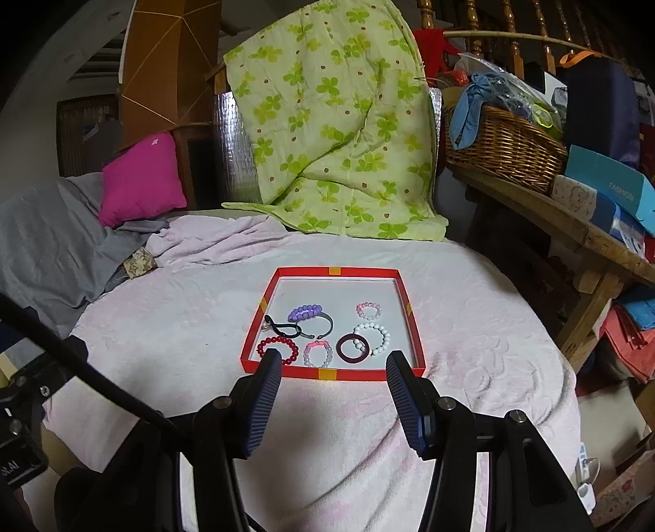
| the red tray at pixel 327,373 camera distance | 0.33 m |
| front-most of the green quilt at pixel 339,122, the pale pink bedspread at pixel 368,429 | the pale pink bedspread |
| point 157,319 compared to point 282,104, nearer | point 157,319 |
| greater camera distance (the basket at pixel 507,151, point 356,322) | the basket at pixel 507,151 |
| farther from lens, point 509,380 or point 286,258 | point 286,258 |
